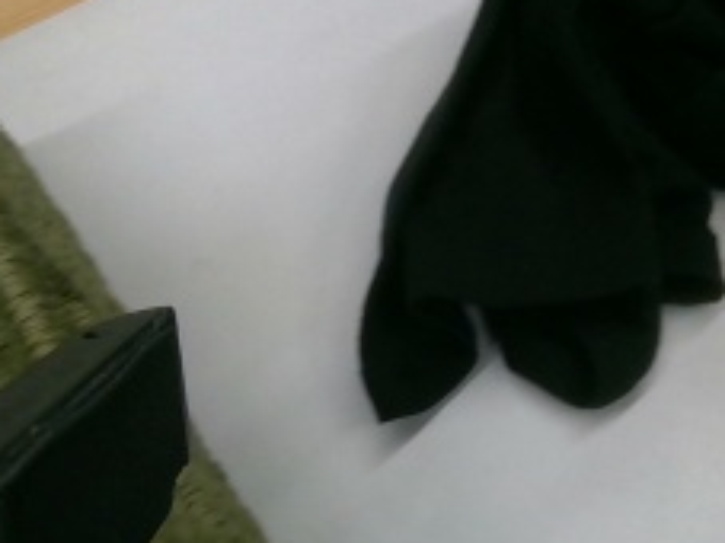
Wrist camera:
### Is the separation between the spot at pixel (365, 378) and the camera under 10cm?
No.

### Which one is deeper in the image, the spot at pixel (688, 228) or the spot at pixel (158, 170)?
The spot at pixel (158, 170).

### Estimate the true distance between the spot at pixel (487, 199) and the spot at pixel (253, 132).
13.0cm.

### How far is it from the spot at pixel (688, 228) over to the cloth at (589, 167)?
4.5cm.

